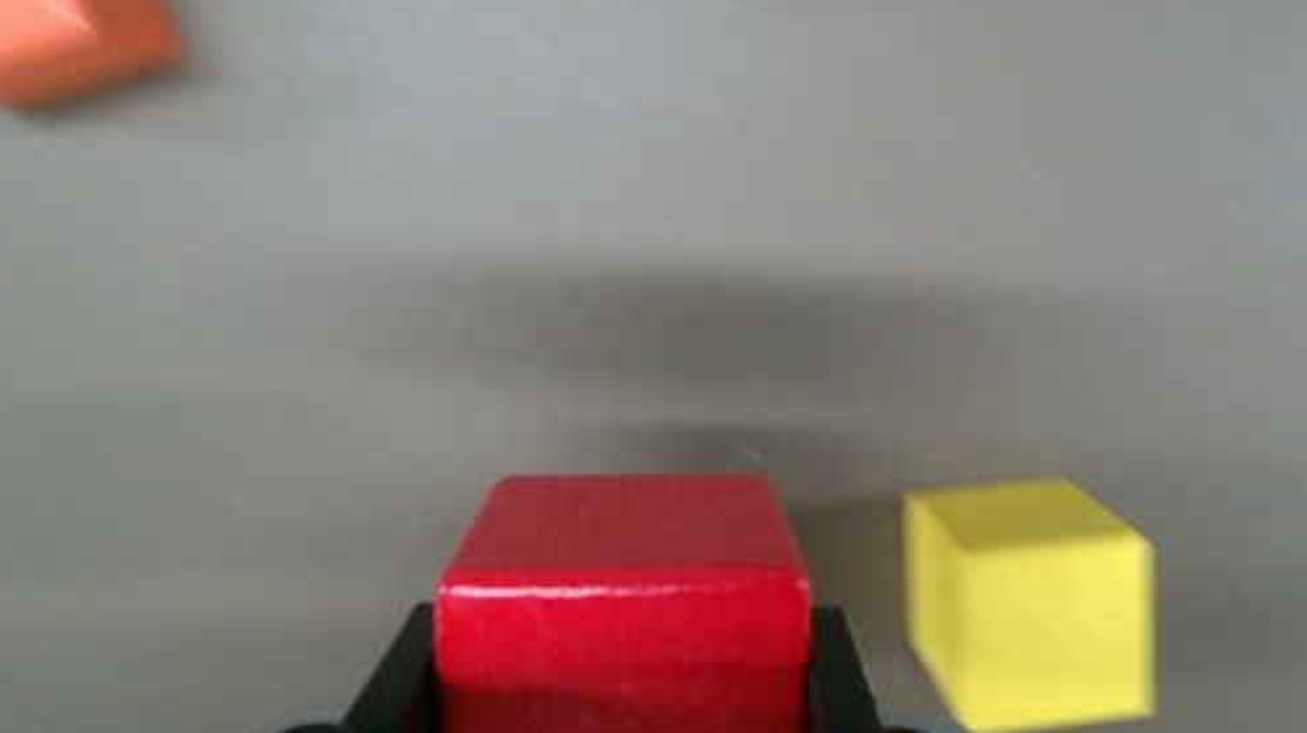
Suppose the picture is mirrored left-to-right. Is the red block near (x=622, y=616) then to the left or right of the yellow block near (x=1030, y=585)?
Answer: Right.
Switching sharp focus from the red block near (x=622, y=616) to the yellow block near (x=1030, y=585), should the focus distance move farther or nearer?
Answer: Farther.
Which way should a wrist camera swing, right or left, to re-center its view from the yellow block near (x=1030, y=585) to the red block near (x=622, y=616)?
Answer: Left.
